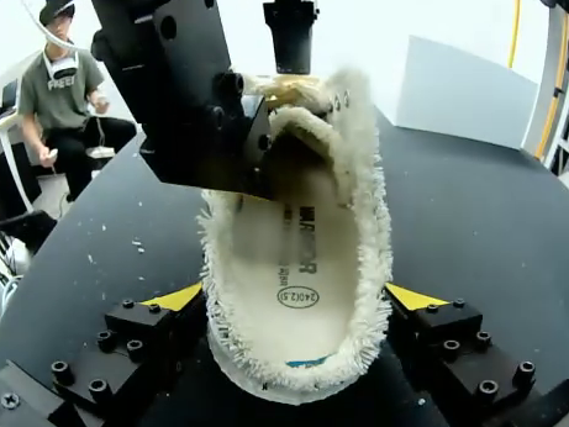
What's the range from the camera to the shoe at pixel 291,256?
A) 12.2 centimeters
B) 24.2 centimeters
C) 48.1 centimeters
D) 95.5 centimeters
A
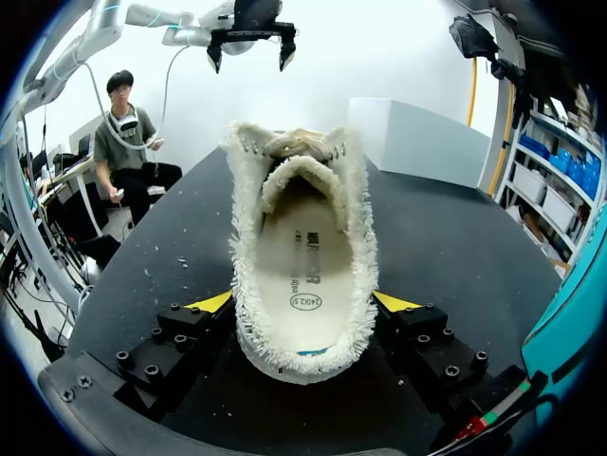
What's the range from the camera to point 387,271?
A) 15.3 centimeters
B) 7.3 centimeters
A
